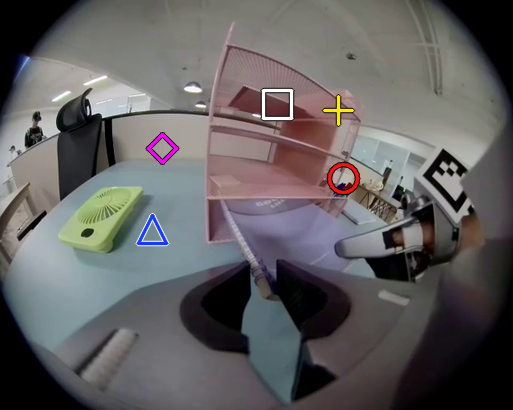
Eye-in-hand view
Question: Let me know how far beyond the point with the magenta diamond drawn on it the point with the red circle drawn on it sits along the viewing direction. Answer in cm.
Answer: 42.0

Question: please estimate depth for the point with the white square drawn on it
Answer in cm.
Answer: 21.1

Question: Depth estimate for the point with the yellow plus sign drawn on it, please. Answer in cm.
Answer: 15.0

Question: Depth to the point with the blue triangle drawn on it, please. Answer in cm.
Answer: 16.1

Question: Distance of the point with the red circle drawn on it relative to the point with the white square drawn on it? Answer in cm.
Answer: 102.5

